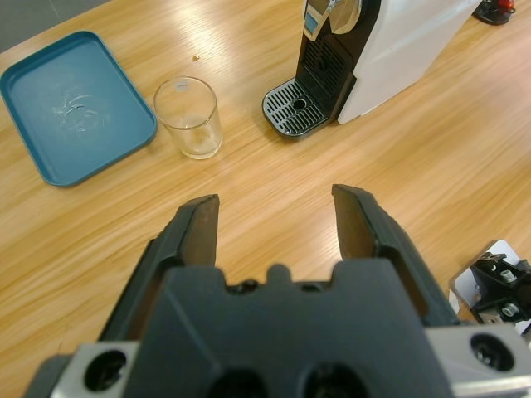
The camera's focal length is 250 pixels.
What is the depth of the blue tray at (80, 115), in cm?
35.5
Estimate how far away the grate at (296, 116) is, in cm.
38.0
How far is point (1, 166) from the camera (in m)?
0.34
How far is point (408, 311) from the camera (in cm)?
5.0
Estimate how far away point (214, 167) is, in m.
0.35
